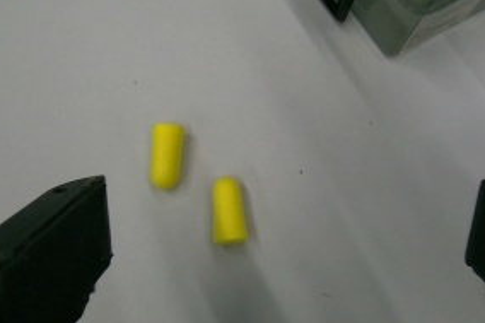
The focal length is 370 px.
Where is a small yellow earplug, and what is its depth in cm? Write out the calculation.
Location: (229, 216)
Opposite edges: (228, 178), (230, 243)
Span in pixels = √((230 - 228)² + (243 - 178)²) = 65 px
Actual span ≈ 2.4 cm
Depth = focal length · actual span / span in pixels = 370 · 2.4 / 65 = 13.7 cm
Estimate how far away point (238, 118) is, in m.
0.153
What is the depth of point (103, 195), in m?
0.084
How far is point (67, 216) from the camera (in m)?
0.069
